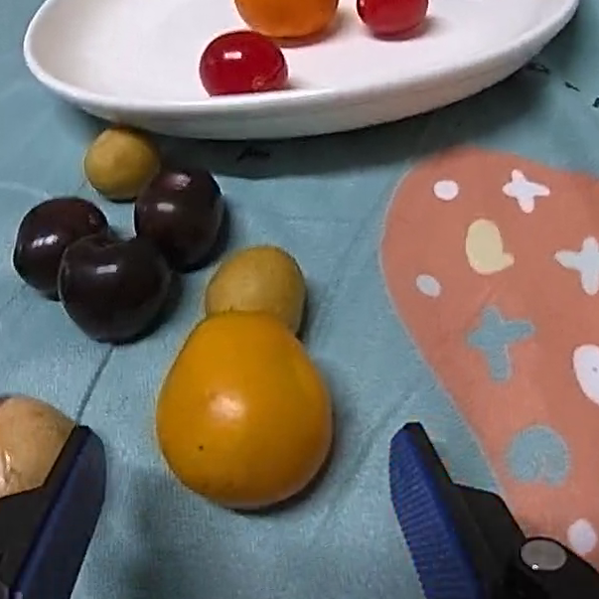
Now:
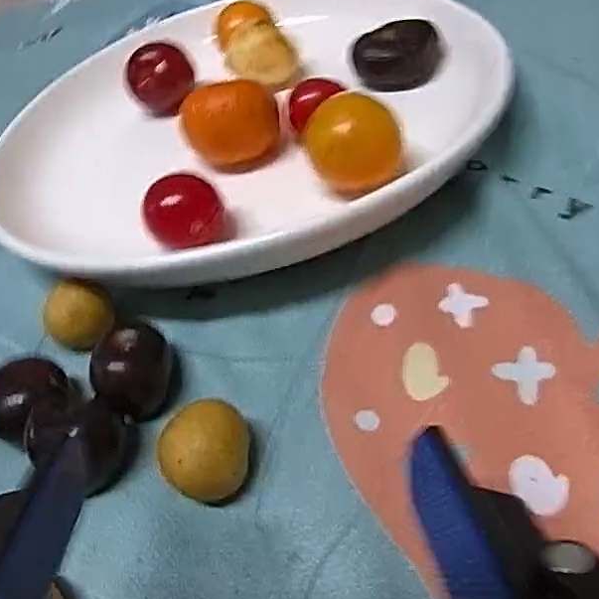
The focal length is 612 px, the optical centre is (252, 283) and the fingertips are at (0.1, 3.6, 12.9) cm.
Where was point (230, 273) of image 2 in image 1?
[291, 129]
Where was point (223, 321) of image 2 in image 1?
[276, 180]
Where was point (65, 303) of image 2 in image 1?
[109, 148]
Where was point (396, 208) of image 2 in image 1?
[462, 89]
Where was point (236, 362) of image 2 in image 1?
[290, 219]
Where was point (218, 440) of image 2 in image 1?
[273, 288]
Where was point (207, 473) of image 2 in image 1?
[259, 320]
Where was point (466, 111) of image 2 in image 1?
[531, 14]
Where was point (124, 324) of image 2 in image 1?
[174, 170]
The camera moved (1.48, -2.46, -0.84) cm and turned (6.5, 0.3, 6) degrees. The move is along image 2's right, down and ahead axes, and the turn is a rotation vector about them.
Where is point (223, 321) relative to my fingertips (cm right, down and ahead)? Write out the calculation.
Match in image 1: (276, 180)
Lens distortion: small
Corrected for the turn = (276, 180) rotated by (-6.5, -0.3, -6) degrees = (265, 248)
Parallax in y = 248 - 321 = -73 px
Pixels from centre = 248 - 283 = -35 px
Depth = (focal length × move down - pixels from centre × move ahead) / parallax = (612 × (-2.46) - (-35) × (-0.84)) / (-73) = (-1505.52 - 29.4) / (-73) = -1534.92 / (-73) = 21.0 cm
Right of the camera = (x - centre x) × depth / focal length = (223 - 252) × 21.0 / 612 = -1.0 cm
Down from the camera = (y - centre y) × depth / focal length = (321 - 283) × 21.0 / 612 = 1.3 cm
From the fingertips = (right, down, depth) - fingertips = (-1.0, 1.3, 21.0) - (0.1, 3.6, 12.9) = (-1.1, -2.3, 8.1) cm
If I closed now, would that point be between the fingertips? no
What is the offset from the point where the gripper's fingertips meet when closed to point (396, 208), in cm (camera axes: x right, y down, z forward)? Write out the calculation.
Match in image 1: (462, 89)
Lens distortion: too large to triangulate
Depth ≈ 19.1 cm
Right of the camera = (x - centre x) × depth / focal length = (396 - 252) × 19.1 / 612 = 4.5 cm
Down from the camera = (y - centre y) × depth / focal length = (208 - 283) × 19.1 / 612 = -2.3 cm
From the fingertips = (right, down, depth) - fingertips = (4.5, -2.3, 19.1) - (0.1, 3.6, 12.9) = (4.4, -5.9, 6.2) cm
If I closed now, would that point be between the fingertips? no
